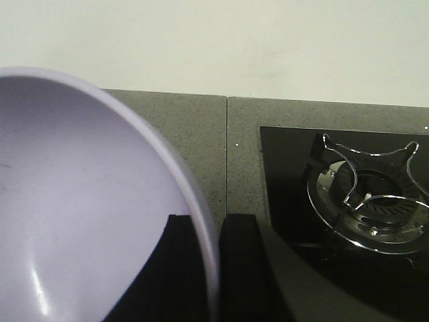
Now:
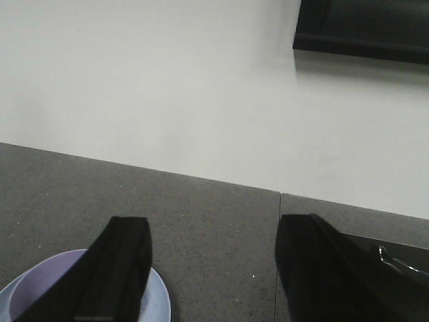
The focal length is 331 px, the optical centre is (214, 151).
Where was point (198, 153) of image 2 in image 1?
[133, 64]
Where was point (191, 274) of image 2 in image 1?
hidden
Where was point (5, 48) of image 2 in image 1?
out of view
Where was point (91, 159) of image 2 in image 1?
hidden
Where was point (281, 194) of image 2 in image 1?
[227, 98]
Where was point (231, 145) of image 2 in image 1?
[168, 50]
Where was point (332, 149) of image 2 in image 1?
[275, 42]
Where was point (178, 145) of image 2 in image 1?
[109, 57]
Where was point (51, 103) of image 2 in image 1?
out of view
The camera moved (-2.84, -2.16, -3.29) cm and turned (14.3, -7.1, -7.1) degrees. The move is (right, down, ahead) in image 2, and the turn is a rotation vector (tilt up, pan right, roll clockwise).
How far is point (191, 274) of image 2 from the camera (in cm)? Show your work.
In image 1: hidden, so can't triangulate
Depth by eye ≈ 50.4 cm
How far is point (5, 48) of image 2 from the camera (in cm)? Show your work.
In image 1: out of view, so can't triangulate
Depth by eye ≈ 71.4 cm
